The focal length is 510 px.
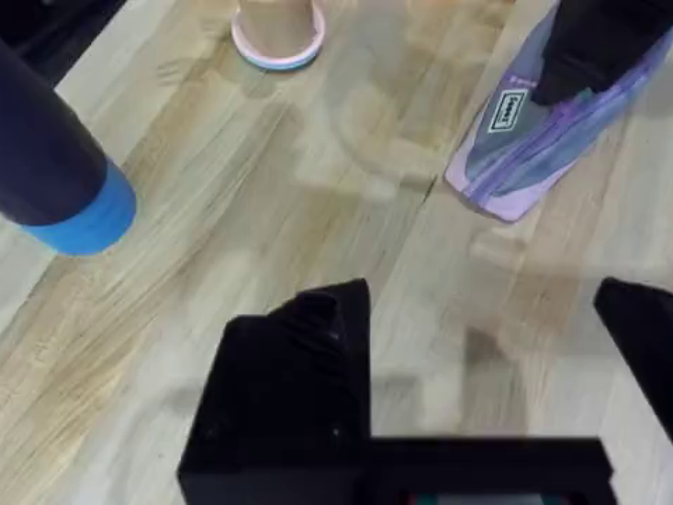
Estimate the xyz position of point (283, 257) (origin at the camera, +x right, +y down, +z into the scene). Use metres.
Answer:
(-0.040, 0.004, 0.393)

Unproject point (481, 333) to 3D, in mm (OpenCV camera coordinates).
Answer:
(109, 60, 375)

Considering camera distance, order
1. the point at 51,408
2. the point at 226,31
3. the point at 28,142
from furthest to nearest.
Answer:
the point at 226,31 > the point at 51,408 > the point at 28,142

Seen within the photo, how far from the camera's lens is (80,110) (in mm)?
433

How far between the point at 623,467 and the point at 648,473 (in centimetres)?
1.8

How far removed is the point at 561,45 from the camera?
236 millimetres

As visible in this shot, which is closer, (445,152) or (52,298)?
(52,298)

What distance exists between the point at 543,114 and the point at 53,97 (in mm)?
305

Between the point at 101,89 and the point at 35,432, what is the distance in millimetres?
271

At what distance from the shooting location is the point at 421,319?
0.378m

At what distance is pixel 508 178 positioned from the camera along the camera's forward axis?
0.365 metres

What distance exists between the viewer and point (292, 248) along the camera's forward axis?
15.56 inches

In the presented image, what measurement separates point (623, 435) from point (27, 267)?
44.8 centimetres

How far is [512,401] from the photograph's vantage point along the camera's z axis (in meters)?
0.359

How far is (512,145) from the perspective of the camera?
34.8 cm

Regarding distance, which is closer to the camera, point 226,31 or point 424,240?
point 424,240

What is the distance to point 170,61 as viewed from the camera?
0.450m

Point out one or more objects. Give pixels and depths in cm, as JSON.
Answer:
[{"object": "pink-rimmed roll", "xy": [278, 32], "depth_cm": 41.4}, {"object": "bag", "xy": [550, 125], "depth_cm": 33.3}]
